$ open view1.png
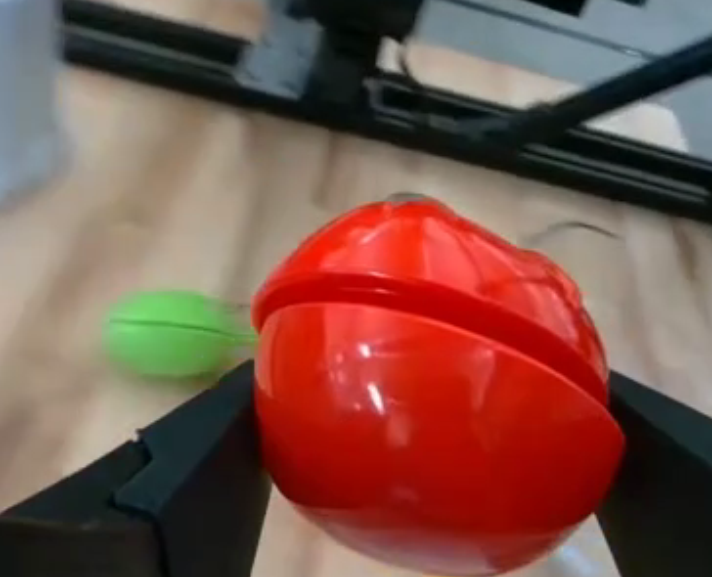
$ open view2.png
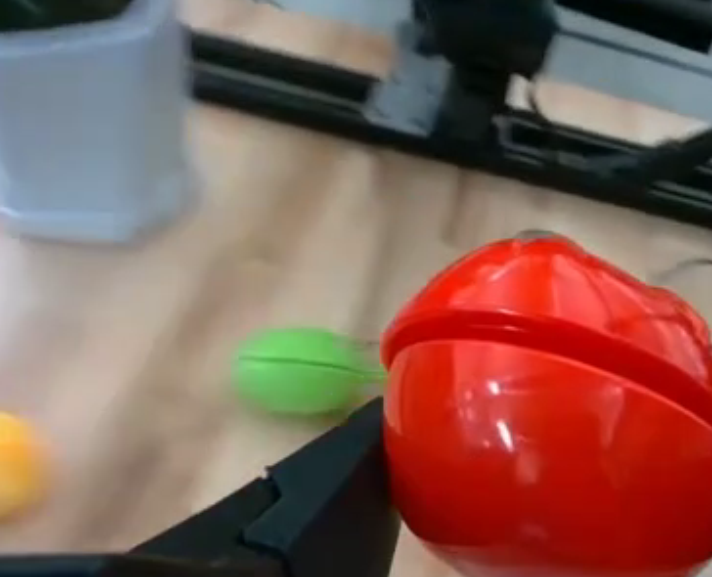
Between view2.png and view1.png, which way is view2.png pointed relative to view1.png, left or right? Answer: left
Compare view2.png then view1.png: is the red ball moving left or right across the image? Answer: left
